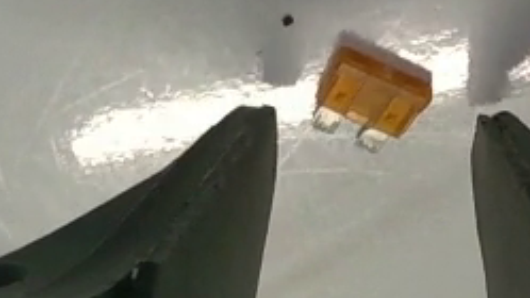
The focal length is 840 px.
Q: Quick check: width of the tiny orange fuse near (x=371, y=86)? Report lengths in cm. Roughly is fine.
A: 2
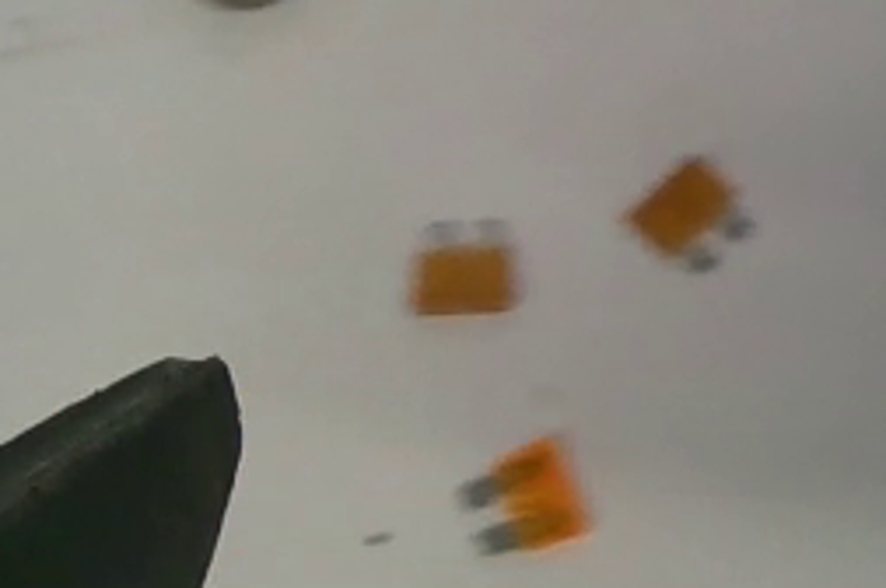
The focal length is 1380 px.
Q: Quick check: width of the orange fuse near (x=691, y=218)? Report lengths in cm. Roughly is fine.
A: 2
